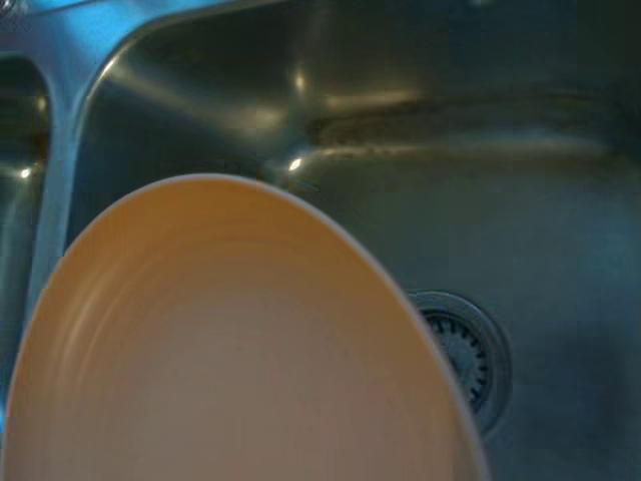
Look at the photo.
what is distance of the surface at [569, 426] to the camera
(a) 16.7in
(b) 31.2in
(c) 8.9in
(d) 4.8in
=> (a) 16.7in
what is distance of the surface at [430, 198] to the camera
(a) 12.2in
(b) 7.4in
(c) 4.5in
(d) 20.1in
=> (d) 20.1in
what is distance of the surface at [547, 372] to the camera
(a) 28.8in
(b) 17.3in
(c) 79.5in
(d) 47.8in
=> (b) 17.3in
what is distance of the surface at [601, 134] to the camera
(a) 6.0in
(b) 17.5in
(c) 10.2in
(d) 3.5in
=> (b) 17.5in
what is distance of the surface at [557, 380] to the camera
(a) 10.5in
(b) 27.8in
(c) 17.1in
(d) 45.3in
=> (c) 17.1in
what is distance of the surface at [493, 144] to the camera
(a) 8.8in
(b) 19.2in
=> (b) 19.2in
